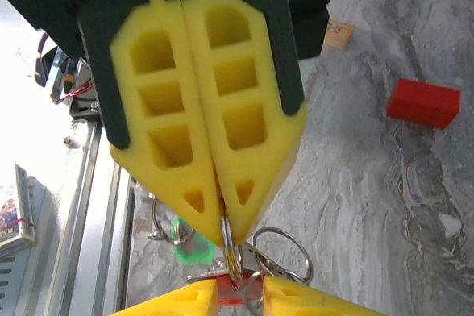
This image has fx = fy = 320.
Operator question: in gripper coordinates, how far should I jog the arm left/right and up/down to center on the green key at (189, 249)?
left by 43 mm / down by 111 mm

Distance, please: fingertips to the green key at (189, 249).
200 mm

